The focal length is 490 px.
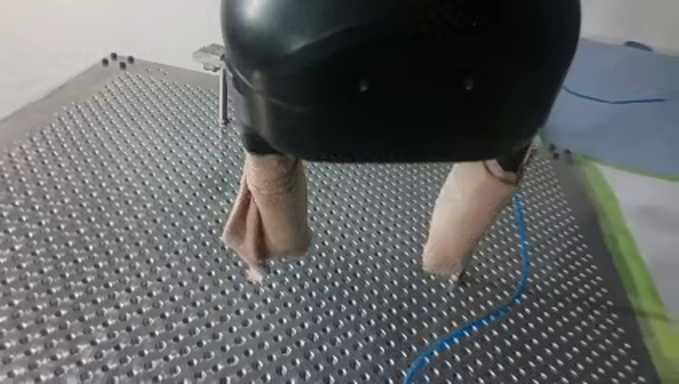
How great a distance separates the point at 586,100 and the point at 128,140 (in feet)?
2.87

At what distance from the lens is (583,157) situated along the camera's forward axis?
832 millimetres

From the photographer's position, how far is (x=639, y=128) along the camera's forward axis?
0.95 meters

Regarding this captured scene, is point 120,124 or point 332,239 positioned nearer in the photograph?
point 332,239

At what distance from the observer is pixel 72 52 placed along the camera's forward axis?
1.17m

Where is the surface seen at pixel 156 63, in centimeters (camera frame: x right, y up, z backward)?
(-32.8, 25.1, -84.9)

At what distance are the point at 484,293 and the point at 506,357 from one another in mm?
81

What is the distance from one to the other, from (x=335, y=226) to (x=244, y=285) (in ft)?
0.47

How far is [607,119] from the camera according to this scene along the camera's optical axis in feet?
3.17

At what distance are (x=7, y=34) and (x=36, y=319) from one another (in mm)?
1020

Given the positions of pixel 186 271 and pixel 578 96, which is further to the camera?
pixel 578 96

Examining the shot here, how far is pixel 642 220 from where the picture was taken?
27.45 inches

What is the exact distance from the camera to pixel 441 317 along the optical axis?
19.05 inches

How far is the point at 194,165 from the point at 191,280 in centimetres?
20.3

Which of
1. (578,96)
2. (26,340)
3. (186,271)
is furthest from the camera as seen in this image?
(578,96)

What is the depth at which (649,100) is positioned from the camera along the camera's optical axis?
1.06m

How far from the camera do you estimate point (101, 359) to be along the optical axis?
1.251ft

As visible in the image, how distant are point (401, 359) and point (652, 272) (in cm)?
37.1

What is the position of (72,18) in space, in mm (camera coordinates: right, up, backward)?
(-651, 452, -1167)

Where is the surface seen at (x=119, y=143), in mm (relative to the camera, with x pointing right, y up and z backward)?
(-291, 82, -629)

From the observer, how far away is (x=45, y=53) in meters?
1.13

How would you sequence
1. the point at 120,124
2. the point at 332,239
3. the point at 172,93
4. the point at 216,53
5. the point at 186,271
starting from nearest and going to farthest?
the point at 186,271 < the point at 332,239 < the point at 216,53 < the point at 120,124 < the point at 172,93

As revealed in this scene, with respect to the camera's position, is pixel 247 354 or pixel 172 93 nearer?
pixel 247 354
